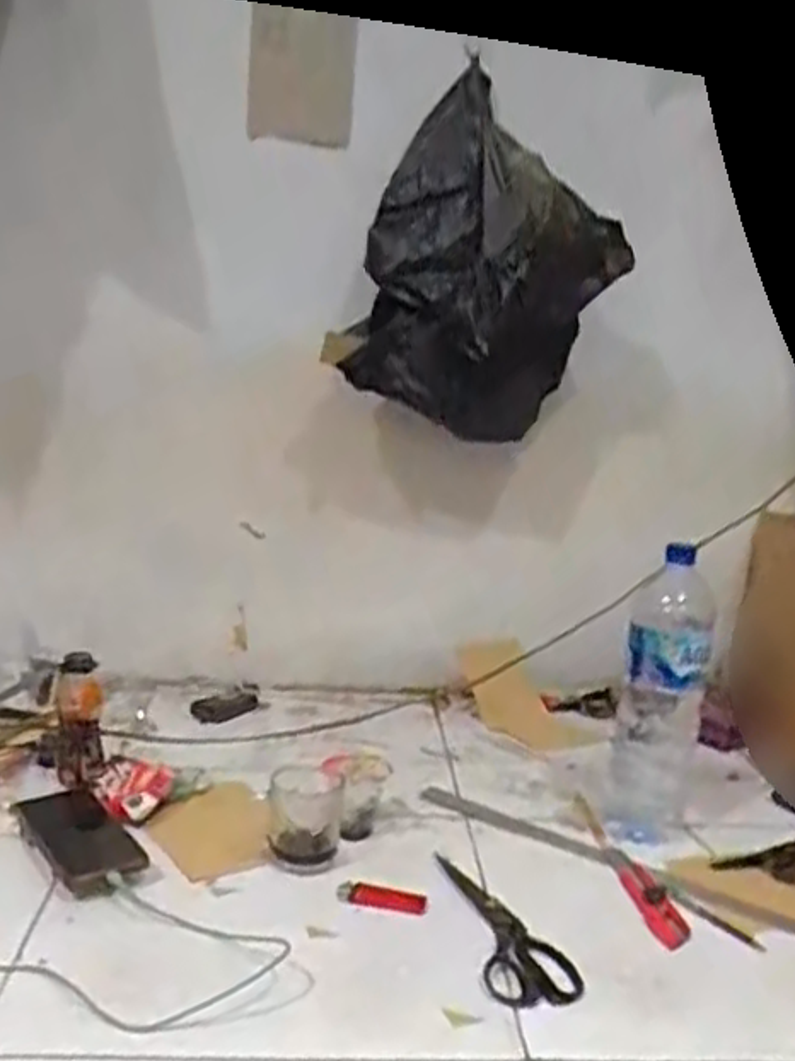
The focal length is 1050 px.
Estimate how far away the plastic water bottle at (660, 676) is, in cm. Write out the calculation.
Edges: (683, 543), (641, 843)
Physical span parallel to the image plane ≈ 31.8 cm
Span in the image = √((683 - 641)² + (843 - 543)²) = 303 px
Depth = focal length · physical span / span in the image = 1050 · 31.8 / 303 = 110.2 cm
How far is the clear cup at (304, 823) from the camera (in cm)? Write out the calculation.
Edges: (304, 764), (304, 871)
Physical span parallel to the image plane ≈ 10.5 cm
Span in the image = 871 - 764 = 107 px
Depth = focal length · physical span / span in the image = 1050 · 10.5 / 107 = 103.0 cm
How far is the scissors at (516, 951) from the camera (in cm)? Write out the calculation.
Edges: (435, 857), (583, 981)
Physical span parallel to the image plane ≈ 17.2 cm
Span in the image = √((583 - 435)² + (981 - 857)²) = 193 px
Depth = focal length · physical span / span in the image = 1050 · 17.2 / 193 = 93.6 cm
